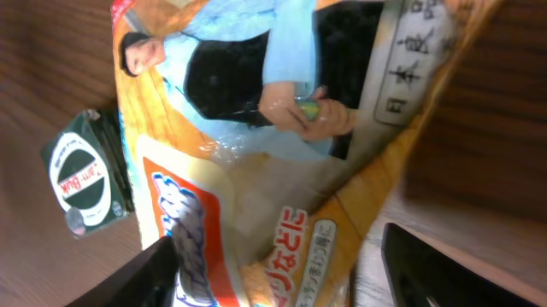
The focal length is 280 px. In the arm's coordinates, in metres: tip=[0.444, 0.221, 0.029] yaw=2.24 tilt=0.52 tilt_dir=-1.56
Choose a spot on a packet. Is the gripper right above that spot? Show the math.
Packet: at (279, 89)
Going straight down, the gripper lands at: (270, 254)
Offset right in the picture ≈ 0.010 m
Offset up in the picture ≈ 0.053 m
Picture right, in the arm's axes = (cos(yaw), sin(yaw)) = (cos(2.24), sin(2.24)) = (-0.620, 0.784)
Picture up, in the arm's axes = (-sin(yaw), cos(yaw)) = (-0.784, -0.620)
Move = offset right × picture right + offset up × picture up = 0.010 × (-0.620, 0.784) + 0.053 × (-0.784, -0.620) = (-0.048, -0.025) m
Target = tip + move = (0.444, 0.221) + (-0.048, -0.025) = (0.396, 0.196) m
Length of the move = √((-0.048)² + (-0.025)²) = 0.054 m
Lined up (within 0.02 m)? 0.054 ≥ 0.02, so no
